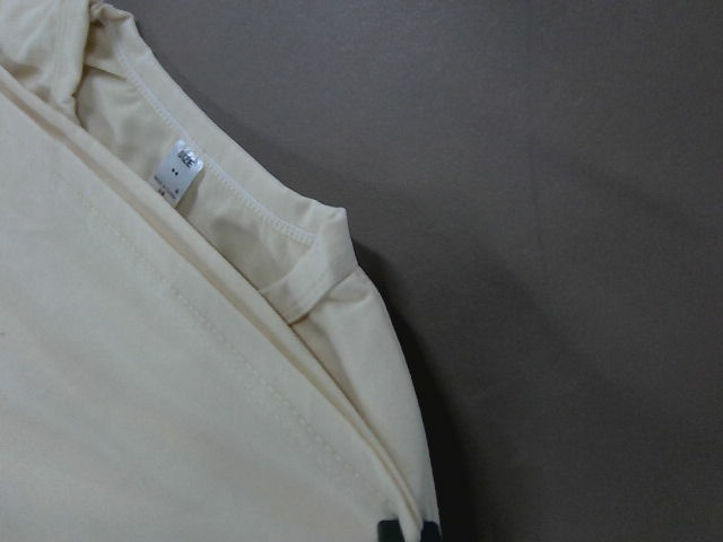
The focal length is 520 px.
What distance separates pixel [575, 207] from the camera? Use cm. The camera sees pixel [575, 207] at a depth of 18.1 centimetres.
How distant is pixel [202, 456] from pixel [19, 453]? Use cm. Measured point to point, pixel [19, 453] and pixel [202, 456] are 11.4 centimetres apart.
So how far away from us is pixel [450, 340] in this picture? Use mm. Pixel [450, 340] sits 195 millimetres from the camera.
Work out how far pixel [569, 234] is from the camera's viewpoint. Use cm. Along the camera's viewing axis, pixel [569, 234] is 18.2 centimetres out.
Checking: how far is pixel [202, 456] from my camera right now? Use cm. Pixel [202, 456] is at a depth of 21.5 centimetres.
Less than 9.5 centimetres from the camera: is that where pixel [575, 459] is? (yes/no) no
